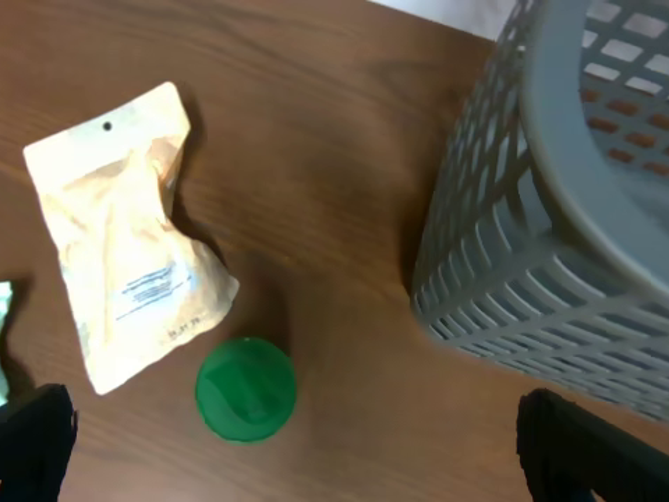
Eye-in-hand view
### Please tell me the depth of the point at (226, 370) as seen from the camera. (Unit: centimeters)
28.5 cm

### Determine the distance from the point at (356, 317) to the green plastic lid at pixel (245, 391). (Unit: centimeters)
14.3 cm

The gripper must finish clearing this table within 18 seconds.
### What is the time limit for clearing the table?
18 seconds

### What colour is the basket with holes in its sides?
grey

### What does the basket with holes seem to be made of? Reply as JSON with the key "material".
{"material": "plastic"}

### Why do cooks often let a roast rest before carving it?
Resting helps the meat keep more of its juices when it is cut.

### What is the depth value of the crinkled cream paper pouch at pixel (128, 237)? (Unit: centimeters)
34.8 cm

### Pick the farther one: the green plastic lid at pixel (245, 391) or the point at (248, 335).
The point at (248, 335)

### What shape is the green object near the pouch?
round

